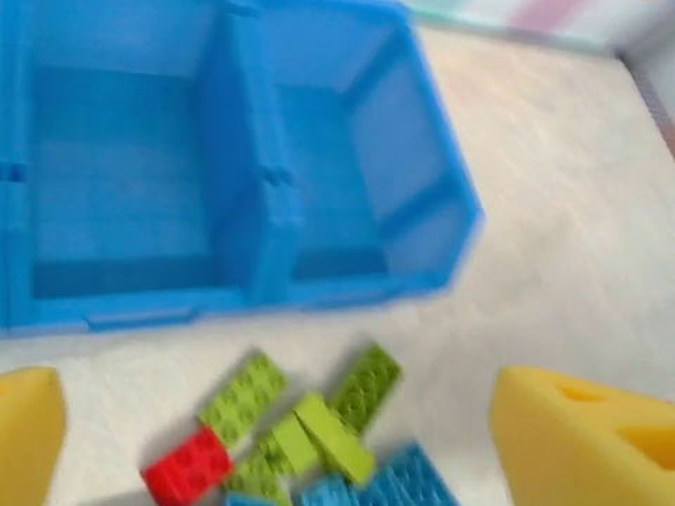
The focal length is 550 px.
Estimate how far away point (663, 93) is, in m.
0.81
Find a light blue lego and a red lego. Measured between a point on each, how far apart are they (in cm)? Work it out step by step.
Light blue lego: at (429, 502), depth ~ 37.5 cm
Red lego: at (198, 465), depth ~ 33.7 cm
Offset in the image plane ~ 15.9 cm
Depth offset = 37.5 - 33.7 = 3.8 cm
Distance = sqrt(offset in the image plane**2 + depth offset**2) = sqrt(15.9**2 + 3.8**2) = 16.3 cm
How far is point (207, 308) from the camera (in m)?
0.35
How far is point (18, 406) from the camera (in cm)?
7.8
